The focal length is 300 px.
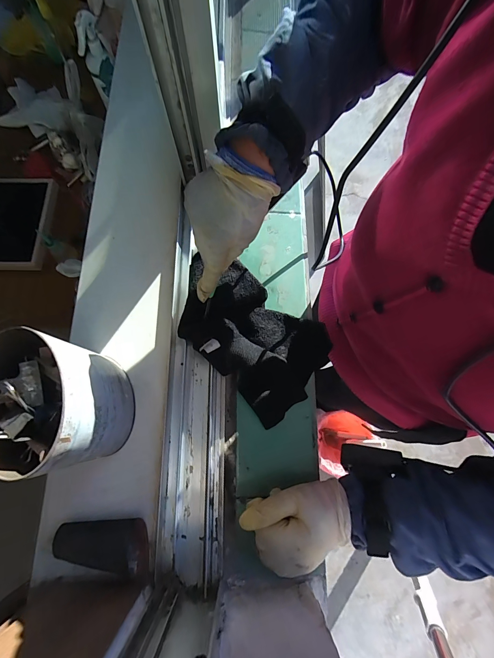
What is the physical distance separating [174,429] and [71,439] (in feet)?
0.45

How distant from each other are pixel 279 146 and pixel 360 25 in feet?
0.39

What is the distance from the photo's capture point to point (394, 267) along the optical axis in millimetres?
256

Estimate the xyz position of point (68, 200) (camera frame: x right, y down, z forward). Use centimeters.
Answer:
(-41.9, -30.1, 70.9)

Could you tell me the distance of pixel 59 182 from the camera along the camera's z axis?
2.382ft

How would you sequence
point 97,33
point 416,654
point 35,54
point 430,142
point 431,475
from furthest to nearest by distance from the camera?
point 416,654, point 35,54, point 97,33, point 431,475, point 430,142

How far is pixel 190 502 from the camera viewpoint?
0.35m

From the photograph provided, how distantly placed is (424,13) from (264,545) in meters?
0.47

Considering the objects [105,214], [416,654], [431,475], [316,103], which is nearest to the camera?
[316,103]

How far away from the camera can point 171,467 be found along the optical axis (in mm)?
355

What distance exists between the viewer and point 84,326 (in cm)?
40.4

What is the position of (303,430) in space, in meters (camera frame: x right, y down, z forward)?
(0.073, 0.130, 0.386)

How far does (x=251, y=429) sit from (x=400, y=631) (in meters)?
1.23

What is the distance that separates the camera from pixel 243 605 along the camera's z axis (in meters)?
0.31

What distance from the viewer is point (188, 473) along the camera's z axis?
13.94 inches

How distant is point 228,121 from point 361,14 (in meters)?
0.28

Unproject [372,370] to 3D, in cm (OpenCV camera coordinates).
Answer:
(15.1, 5.0, 36.3)

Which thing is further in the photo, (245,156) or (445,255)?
(245,156)

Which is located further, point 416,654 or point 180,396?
point 416,654

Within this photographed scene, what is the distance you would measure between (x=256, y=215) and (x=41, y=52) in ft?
3.40

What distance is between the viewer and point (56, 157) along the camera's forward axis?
0.73m

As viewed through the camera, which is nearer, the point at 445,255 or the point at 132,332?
the point at 445,255

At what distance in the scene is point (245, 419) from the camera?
15.11 inches
